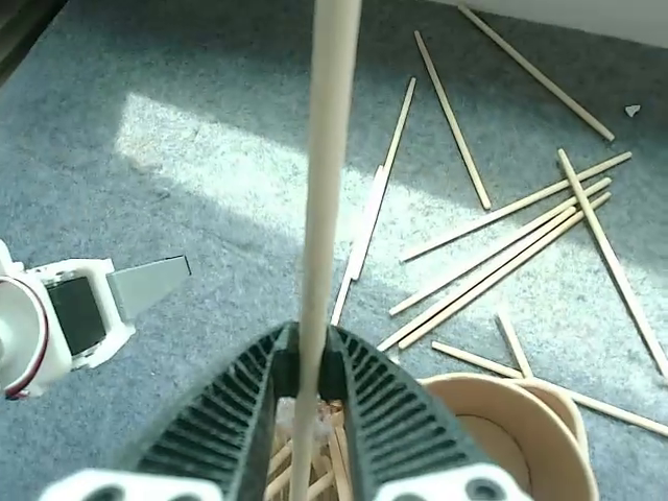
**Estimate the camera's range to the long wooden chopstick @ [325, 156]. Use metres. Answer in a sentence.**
The camera is separated from the long wooden chopstick @ [325, 156] by 0.089 m.

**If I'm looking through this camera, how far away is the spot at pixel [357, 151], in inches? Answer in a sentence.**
The estimated depth of the spot at pixel [357, 151] from the camera is 16.4 in.

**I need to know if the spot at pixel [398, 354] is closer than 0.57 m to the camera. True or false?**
true

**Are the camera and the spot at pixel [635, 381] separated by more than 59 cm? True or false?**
false

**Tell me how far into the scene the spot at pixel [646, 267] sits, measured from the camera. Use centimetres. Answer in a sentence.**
The depth of the spot at pixel [646, 267] is 32.7 cm.

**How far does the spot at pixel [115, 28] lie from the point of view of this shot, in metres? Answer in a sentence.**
The depth of the spot at pixel [115, 28] is 0.555 m.

